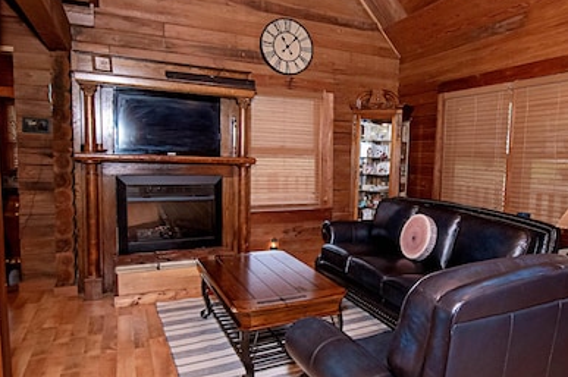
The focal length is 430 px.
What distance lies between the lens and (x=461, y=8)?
4.17 metres

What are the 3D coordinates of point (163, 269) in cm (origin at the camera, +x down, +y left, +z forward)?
(76, 109, 427)

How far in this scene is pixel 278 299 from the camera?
2589 millimetres

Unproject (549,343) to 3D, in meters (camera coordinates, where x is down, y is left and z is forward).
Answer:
(0.49, -0.83, 1.21)

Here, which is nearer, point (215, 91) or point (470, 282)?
point (470, 282)

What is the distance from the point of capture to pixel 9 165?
665 centimetres

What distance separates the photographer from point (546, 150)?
348 cm

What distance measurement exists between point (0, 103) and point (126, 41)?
9.70ft

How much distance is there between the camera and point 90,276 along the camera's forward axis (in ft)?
14.1

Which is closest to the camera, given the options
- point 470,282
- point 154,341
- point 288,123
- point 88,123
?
point 470,282

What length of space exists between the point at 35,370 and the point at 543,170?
404 centimetres

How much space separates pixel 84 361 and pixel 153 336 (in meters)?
0.48

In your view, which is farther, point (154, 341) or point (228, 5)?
point (228, 5)

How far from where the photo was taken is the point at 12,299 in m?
4.25

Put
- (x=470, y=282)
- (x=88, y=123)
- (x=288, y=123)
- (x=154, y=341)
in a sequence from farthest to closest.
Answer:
(x=288, y=123), (x=88, y=123), (x=154, y=341), (x=470, y=282)

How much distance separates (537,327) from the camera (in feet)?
3.84

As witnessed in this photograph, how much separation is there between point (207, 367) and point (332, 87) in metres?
3.55

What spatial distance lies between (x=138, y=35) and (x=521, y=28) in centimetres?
370

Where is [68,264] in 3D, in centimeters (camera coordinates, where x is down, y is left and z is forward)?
(74, 202, 450)

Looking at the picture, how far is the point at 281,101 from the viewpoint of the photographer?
507 centimetres

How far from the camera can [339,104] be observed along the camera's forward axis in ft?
17.3

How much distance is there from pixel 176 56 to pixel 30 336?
9.32ft

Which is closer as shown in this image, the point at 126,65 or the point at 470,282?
the point at 470,282
